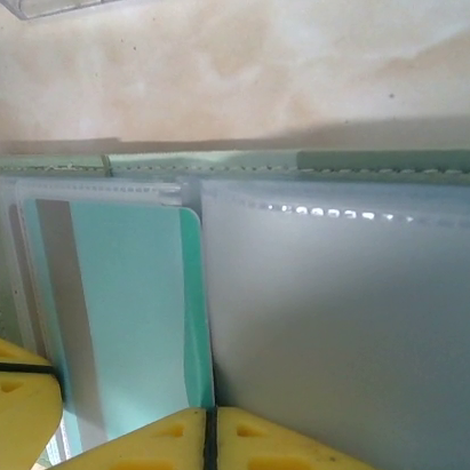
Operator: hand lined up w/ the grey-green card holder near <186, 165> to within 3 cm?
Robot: no
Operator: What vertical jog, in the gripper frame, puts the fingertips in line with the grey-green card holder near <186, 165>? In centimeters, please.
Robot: It's 5 cm up.
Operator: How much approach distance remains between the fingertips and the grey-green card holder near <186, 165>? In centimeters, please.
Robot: Still 2 cm.
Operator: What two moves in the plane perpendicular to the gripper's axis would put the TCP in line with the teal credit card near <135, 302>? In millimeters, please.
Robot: Go 17 mm to the left and 22 mm up.
